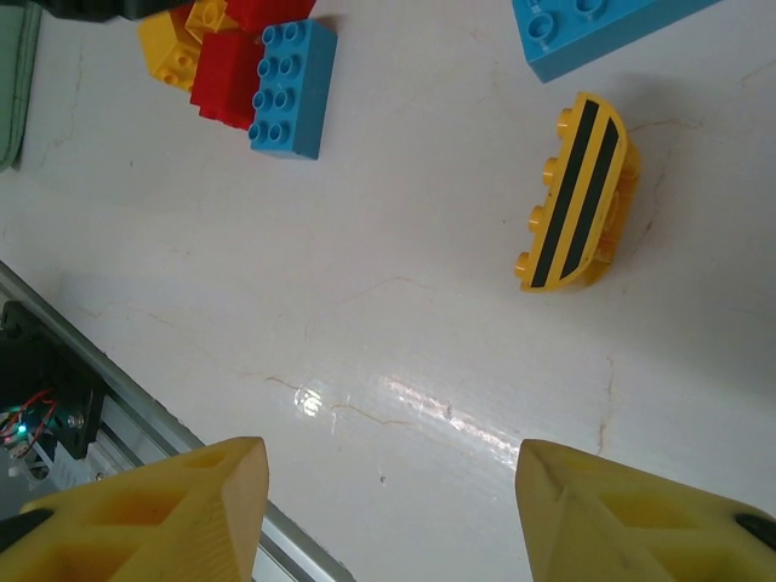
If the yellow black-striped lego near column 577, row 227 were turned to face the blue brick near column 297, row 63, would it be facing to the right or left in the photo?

left

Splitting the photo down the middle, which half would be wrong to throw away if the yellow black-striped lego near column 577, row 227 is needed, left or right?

right

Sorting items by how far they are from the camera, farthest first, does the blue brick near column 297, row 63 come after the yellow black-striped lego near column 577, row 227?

no

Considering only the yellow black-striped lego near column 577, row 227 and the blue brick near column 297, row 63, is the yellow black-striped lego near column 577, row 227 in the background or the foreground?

the foreground

